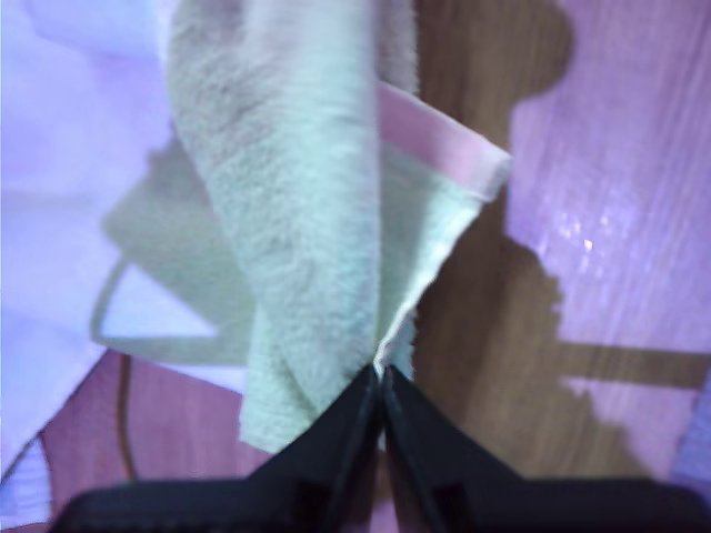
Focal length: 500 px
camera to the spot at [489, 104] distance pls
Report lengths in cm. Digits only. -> 13.2
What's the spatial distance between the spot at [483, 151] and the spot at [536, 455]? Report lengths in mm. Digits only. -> 90
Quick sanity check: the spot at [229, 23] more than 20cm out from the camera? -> no
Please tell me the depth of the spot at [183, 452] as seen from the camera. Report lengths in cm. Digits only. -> 18.4
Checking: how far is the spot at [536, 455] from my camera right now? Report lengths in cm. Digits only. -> 14.9
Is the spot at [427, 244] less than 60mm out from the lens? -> no
